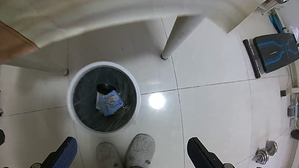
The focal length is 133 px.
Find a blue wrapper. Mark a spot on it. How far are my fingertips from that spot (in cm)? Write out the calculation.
Where the fingertips would meet: at (132, 137), depth ≈ 12.9 cm
Blue wrapper: at (111, 102), depth ≈ 53.1 cm
Ahead = object depth - fingertip depth = 53.1 - 12.9 = 40.2 cm
Right of the fingertips ≈ -8.3 cm
Down from the fingertips ≈ -2.7 cm
Distance = √(ahead² + right² + down²) = √(40.2² + (-8.3)² + (-2.7)²) = 41.1 cm
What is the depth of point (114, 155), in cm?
63.3
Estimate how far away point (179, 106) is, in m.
0.671
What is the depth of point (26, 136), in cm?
69.9
